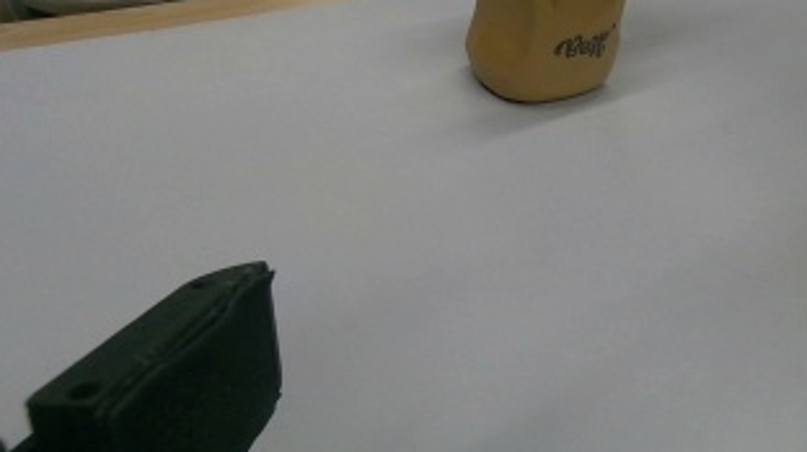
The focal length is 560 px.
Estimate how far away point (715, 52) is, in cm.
38.0
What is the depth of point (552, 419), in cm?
16.9
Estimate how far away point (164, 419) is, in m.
0.061
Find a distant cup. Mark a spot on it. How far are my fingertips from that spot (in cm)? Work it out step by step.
Where the fingertips would meet: pixel (537, 285), depth ≈ 11.4 cm
Distant cup: pixel (547, 42), depth ≈ 28.2 cm
Ahead = object depth - fingertip depth = 28.2 - 11.4 = 16.8 cm
Right of the fingertips ≈ 1.9 cm
Down from the fingertips ≈ -11.1 cm
Total distance = √(ahead² + right² + down²) = √(16.8² + 1.9² + (-11.1)²) = 20.2 cm
